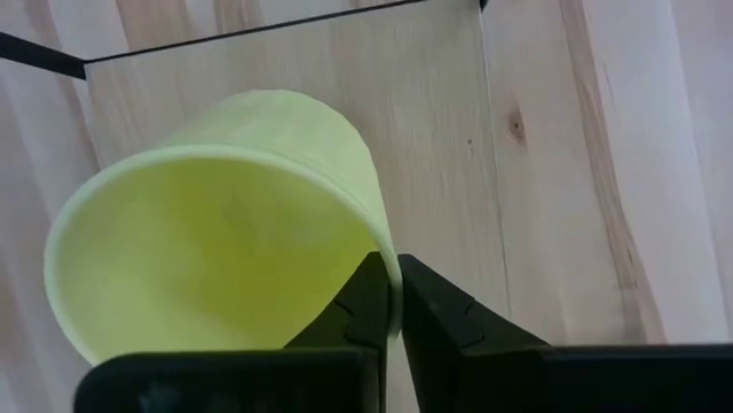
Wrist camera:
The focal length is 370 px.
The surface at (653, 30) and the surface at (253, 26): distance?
227mm
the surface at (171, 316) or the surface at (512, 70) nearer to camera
the surface at (171, 316)
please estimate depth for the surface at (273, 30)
178mm
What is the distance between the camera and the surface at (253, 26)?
222mm
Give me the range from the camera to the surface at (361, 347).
59mm
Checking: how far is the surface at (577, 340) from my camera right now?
227mm
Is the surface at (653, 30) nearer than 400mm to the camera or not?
yes
